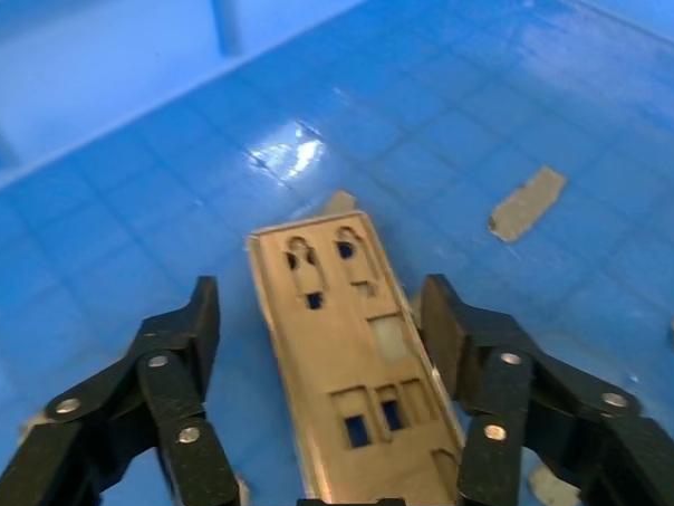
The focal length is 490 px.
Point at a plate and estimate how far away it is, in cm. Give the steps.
Location: (359, 370)
Edge pixels: (283, 385), (426, 350)
Span in the image = √((426 - 283)² + (385 - 350)²) = 147 px
Actual span ≈ 4.5 cm
Distance from the camera = focal length × actual span / span in the image = 490 × 4.5 / 147 = 15.0 cm
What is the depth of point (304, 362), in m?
0.15
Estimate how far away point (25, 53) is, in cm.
17.9
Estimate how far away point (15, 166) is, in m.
0.20
